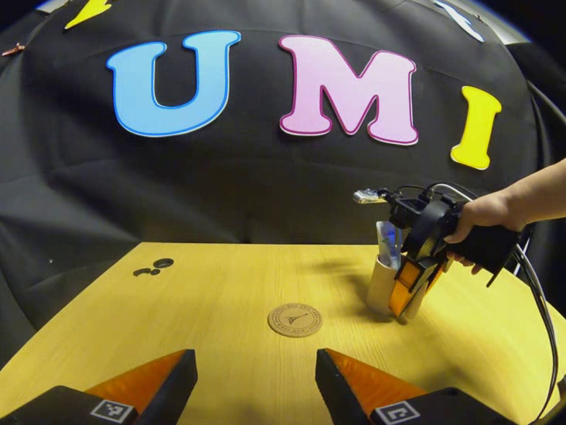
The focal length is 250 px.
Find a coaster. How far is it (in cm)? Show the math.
Pixel: (294, 320)
Opposite edges: (267, 320), (322, 320)
Span in the image = 322 - 267 = 55 px
Actual span: about 8.5 cm
Depth = focal length * actual span / span in the image = 250 * 8.5 / 55 = 38.6 cm
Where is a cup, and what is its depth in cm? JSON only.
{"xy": [380, 289], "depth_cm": 36.4}
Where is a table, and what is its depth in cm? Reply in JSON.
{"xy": [229, 286], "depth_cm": 47.2}
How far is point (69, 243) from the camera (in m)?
0.56
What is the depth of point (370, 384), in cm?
9.7
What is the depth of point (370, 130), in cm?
49.7
